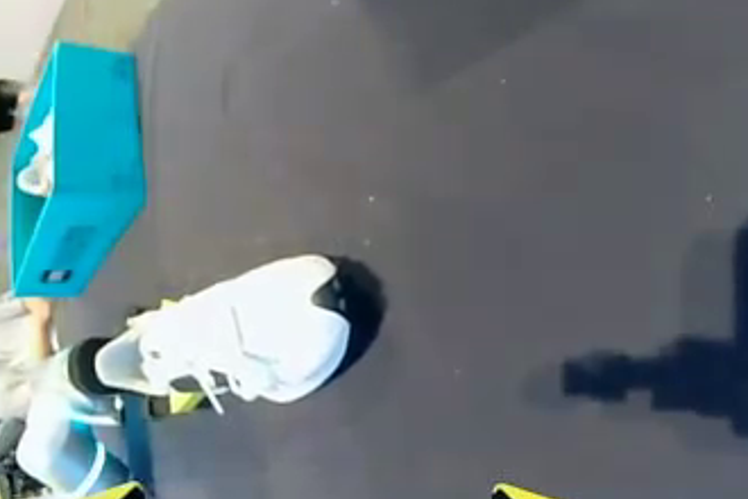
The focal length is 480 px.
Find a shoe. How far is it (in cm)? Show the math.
Pixel: (266, 334)
Endpoints: (220, 285), (264, 397)
Apparent span = sqrt((264 - 220)^2 + (397 - 285)^2) = 120 px
Actual span ≈ 9.3 cm
Distance from the camera = focal length * actual span / apparent span = 480 * 9.3 / 120 = 37.2 cm
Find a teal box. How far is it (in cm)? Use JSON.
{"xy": [64, 237], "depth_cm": 63.0}
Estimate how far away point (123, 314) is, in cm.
68.9
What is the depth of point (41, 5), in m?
4.219
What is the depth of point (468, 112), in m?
0.286
